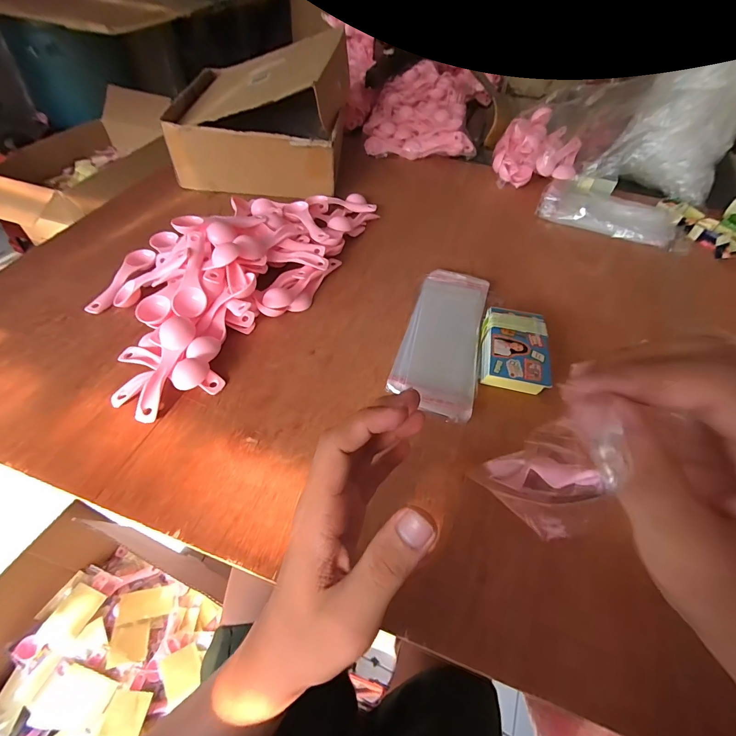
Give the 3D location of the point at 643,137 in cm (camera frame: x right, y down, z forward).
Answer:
(41.5, -34.7, 55.7)

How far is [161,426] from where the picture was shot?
34.7 cm

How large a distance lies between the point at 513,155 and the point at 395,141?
238 millimetres

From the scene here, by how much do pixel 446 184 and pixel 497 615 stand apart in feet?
2.212

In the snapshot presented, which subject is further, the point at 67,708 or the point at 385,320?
the point at 67,708

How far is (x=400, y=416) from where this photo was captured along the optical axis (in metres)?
0.185

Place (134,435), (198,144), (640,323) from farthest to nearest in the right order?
(198,144) → (640,323) → (134,435)

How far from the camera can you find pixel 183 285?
40.7 centimetres

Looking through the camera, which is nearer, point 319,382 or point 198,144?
point 319,382

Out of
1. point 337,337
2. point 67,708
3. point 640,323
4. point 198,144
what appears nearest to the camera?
point 337,337

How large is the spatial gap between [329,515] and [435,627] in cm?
15.7

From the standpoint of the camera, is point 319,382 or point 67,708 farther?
point 67,708

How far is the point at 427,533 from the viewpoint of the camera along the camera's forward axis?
152 millimetres

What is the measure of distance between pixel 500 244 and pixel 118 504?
570 mm

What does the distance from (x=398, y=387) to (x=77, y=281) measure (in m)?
0.431

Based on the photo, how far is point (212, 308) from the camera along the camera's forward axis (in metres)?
0.410

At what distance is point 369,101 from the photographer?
0.843 meters

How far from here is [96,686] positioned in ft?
2.195

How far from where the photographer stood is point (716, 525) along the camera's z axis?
0.359 ft

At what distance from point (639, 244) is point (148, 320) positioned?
27.80 inches

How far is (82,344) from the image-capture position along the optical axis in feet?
1.317

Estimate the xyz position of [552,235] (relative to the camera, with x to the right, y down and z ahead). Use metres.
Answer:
(0.292, -0.209, 0.586)

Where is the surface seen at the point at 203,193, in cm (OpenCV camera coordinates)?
(-27.7, -29.5, 62.5)
